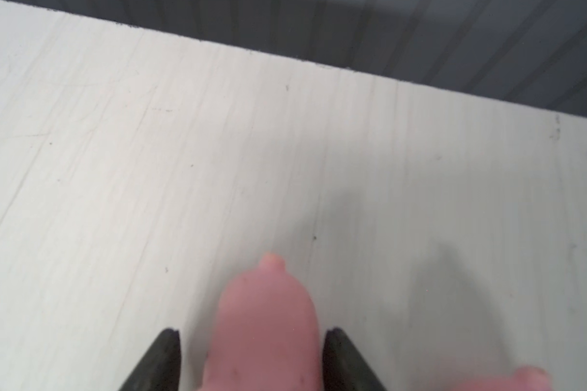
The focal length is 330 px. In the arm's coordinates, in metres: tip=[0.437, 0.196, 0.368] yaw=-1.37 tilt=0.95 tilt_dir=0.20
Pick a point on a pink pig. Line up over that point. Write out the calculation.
Pink pig: at (265, 330)
Spot straight below the gripper: (249, 346)
Offset right in the picture ≈ 0.005 m
Offset up in the picture ≈ 0.003 m
Picture right, in the arm's axes = (cos(yaw), sin(yaw)) = (cos(-1.37), sin(-1.37)) = (0.199, -0.980)
Picture up, in the arm's axes = (-sin(yaw), cos(yaw)) = (0.980, 0.199)
Move = offset right × picture right + offset up × picture up = 0.005 × (0.199, -0.980) + 0.003 × (0.980, 0.199) = (0.004, -0.004) m
Target = tip + move = (0.437, 0.196) + (0.004, -0.004) = (0.441, 0.192) m
Distance to move = √(0.004² + (-0.004)²) = 0.006 m
Lined up before the move (within 0.02 m)? 0.006 < 0.02, so yes
